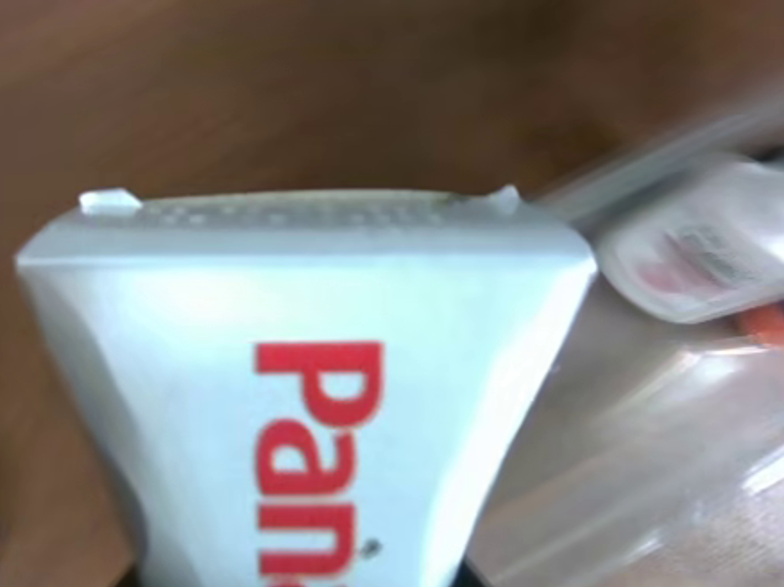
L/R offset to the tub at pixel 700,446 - right: 22 centimetres
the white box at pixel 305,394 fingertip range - 5 centimetres
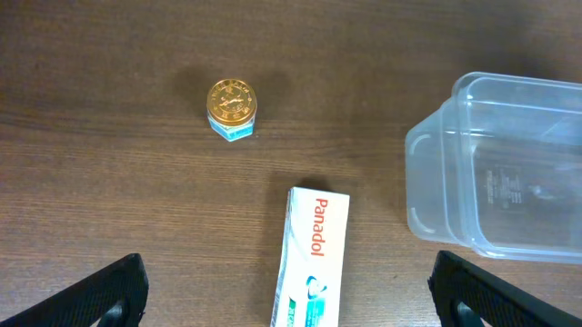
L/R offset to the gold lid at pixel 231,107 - left: 5 centimetres
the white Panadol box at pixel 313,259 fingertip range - 15 centimetres
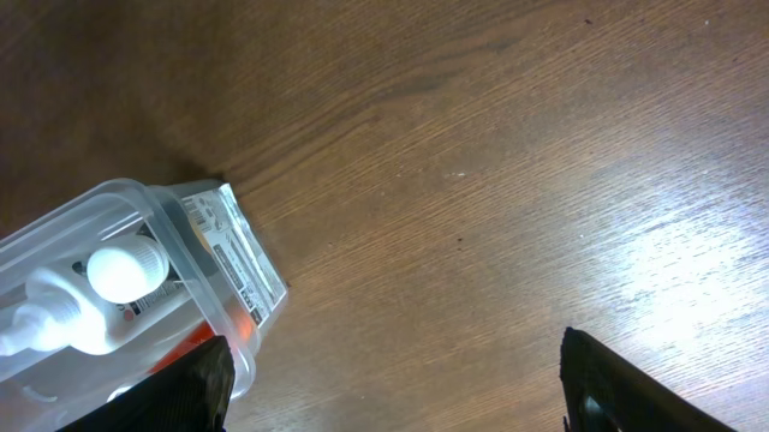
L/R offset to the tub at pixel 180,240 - left: 11 centimetres
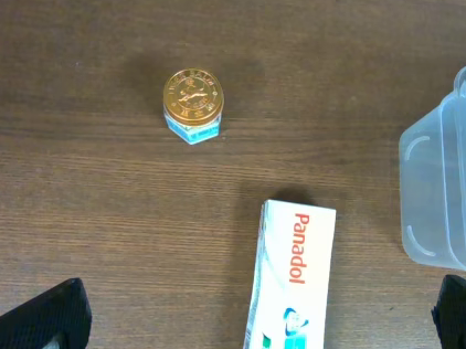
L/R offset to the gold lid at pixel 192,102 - left: 5 centimetres
